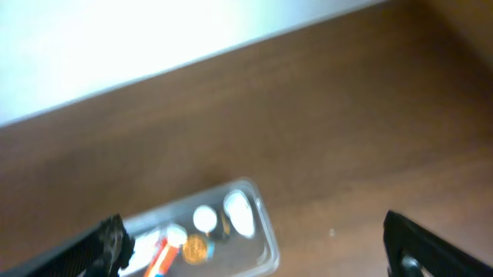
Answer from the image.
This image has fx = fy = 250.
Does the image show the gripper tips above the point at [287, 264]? Yes.
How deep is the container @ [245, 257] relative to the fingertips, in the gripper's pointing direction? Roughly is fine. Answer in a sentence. Along the tool axis, the container @ [245, 257] sits beyond the tool tip by 23 cm.
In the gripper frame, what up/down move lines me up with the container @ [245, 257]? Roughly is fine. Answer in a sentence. For the arm to point straight at the container @ [245, 257], its up/down shift in gripper coordinates is 30 cm down.
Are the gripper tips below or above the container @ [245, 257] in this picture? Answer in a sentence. The gripper tips appear above the container @ [245, 257] in the picture.
